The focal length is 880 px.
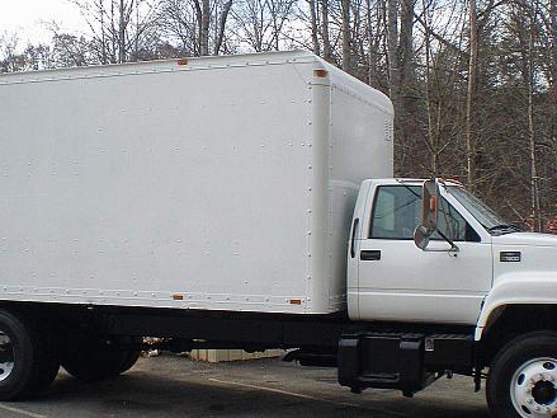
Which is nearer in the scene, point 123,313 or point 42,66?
point 123,313

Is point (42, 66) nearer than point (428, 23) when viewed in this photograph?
No

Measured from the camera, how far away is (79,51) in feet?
106

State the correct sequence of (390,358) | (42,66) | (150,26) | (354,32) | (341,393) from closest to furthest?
(390,358) < (341,393) < (354,32) < (150,26) < (42,66)

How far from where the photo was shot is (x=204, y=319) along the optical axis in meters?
9.24

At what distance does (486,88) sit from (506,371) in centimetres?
1258

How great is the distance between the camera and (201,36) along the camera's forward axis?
2460 cm

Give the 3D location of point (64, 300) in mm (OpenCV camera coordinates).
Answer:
(-2286, 973, 9337)

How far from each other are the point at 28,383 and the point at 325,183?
4.19m

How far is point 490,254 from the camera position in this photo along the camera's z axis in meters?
8.25

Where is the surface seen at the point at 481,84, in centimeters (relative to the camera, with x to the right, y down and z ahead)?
(443, -271, 1954)

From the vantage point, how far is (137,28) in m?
29.8

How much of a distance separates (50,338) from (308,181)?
147 inches

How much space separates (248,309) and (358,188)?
5.58ft

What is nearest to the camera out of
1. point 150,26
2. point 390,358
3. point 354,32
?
point 390,358

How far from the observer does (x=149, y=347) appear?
1054 cm

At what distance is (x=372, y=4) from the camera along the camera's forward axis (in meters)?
22.6

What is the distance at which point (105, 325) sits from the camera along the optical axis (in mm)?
9775

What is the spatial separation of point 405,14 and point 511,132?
3643mm

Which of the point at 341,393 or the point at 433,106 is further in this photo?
the point at 433,106

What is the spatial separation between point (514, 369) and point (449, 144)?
11100mm

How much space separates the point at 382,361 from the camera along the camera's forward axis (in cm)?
843

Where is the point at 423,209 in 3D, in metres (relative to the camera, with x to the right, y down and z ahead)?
(1.28, 0.00, 7.86)
